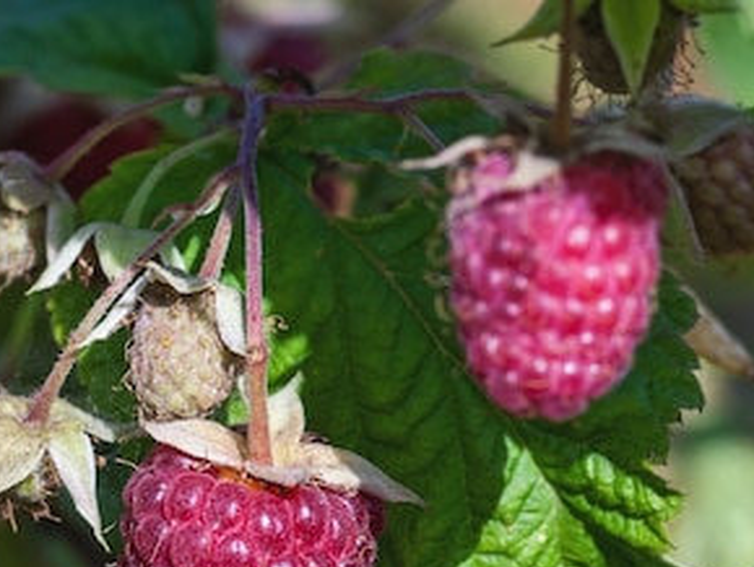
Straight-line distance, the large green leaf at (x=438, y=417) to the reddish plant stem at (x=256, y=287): 2.1 centimeters.
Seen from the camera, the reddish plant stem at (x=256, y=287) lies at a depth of 25.6 centimeters.
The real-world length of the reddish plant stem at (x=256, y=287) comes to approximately 2.7 centimeters.
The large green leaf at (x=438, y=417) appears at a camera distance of 26.8 centimeters.
